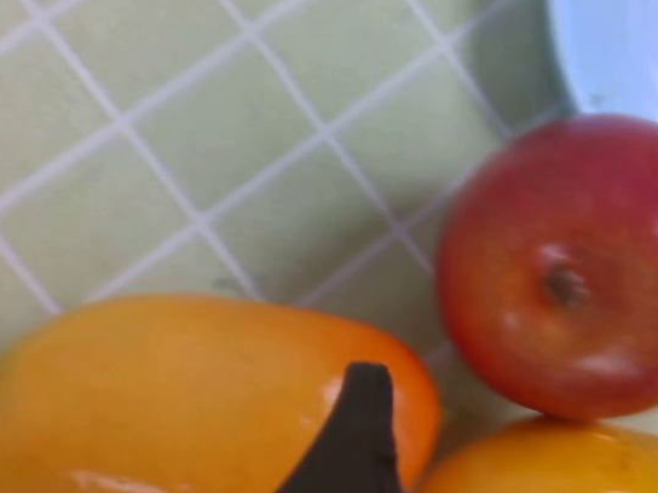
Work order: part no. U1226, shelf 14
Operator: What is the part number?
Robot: The part number is U1226.
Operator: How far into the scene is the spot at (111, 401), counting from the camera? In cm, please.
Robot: approx. 16.8 centimeters
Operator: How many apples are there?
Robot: Just one apple.
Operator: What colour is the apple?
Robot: The apple is red.
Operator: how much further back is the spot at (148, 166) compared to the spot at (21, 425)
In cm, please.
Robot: approx. 5.8 centimeters
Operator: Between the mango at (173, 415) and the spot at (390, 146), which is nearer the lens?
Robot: the mango at (173, 415)
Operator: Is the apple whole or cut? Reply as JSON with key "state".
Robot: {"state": "whole"}
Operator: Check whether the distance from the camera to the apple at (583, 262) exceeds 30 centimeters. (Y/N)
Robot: N
